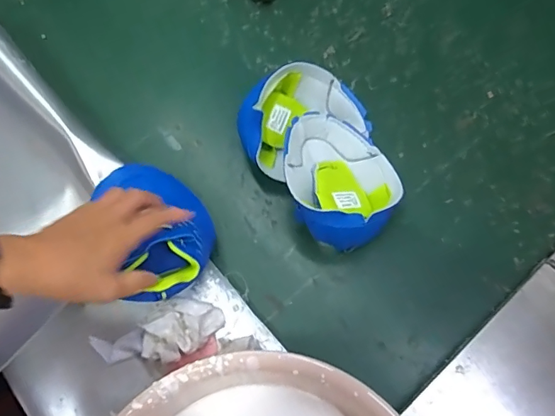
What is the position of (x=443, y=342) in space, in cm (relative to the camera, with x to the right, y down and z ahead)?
(19.2, 15.5, 53.4)

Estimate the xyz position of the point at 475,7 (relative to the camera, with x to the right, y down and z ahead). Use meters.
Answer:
(0.311, -0.314, 0.725)

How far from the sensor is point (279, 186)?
618 mm

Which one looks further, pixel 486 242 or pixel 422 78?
pixel 422 78

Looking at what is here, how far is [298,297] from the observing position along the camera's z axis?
566 millimetres

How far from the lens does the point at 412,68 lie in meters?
0.682

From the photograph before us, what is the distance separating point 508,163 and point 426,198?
0.126 meters

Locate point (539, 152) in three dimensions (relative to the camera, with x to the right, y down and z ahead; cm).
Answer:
(35.3, -7.5, 62.4)

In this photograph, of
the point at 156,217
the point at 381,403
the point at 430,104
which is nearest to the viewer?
the point at 381,403

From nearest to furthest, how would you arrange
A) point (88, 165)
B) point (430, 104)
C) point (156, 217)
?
point (156, 217) < point (88, 165) < point (430, 104)

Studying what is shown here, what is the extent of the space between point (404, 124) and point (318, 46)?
0.604 feet

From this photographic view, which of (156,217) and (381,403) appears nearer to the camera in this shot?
(381,403)

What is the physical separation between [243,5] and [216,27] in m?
0.059

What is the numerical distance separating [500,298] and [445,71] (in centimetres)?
33.5

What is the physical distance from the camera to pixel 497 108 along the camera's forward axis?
25.63 inches

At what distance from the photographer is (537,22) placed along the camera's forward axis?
703 millimetres

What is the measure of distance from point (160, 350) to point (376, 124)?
0.410 metres

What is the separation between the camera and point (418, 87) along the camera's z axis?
66.9 centimetres

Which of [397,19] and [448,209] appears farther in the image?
[397,19]

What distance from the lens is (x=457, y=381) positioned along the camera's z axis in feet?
1.651

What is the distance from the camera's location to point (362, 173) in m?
0.594

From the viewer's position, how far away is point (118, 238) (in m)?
0.439

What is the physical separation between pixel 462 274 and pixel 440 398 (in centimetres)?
14.8
